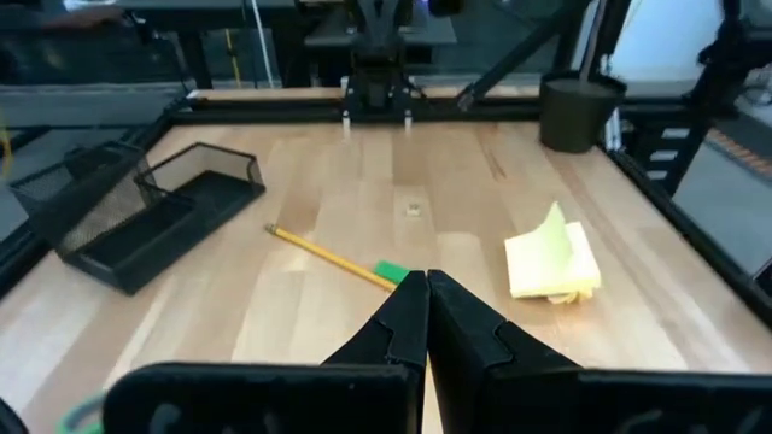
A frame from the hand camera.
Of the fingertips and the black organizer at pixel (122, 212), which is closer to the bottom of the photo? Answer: The fingertips.
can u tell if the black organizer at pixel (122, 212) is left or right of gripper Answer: Left.
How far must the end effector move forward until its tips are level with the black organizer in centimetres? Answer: Around 30.2 cm.
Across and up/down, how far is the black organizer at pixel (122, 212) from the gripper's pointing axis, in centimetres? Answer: 30.3 cm to the left, then 8.0 cm down.
